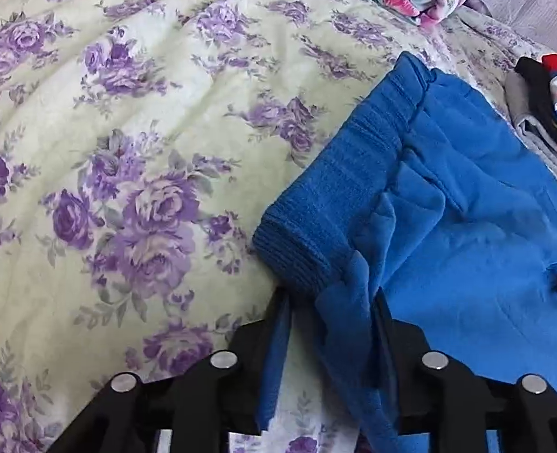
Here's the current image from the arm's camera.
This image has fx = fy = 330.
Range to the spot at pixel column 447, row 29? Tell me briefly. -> 47.6cm or so.
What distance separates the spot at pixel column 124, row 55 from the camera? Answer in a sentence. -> Its depth is about 15.1cm.
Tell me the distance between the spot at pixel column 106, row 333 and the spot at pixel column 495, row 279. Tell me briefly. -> Looks like 19.0cm.
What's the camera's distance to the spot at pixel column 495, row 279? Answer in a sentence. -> I'd estimate 15.8cm.
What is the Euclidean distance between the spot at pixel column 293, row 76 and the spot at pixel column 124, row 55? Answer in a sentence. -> I get 10.4cm.
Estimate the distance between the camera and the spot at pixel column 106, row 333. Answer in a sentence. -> The spot at pixel column 106, row 333 sits about 9.2cm away.
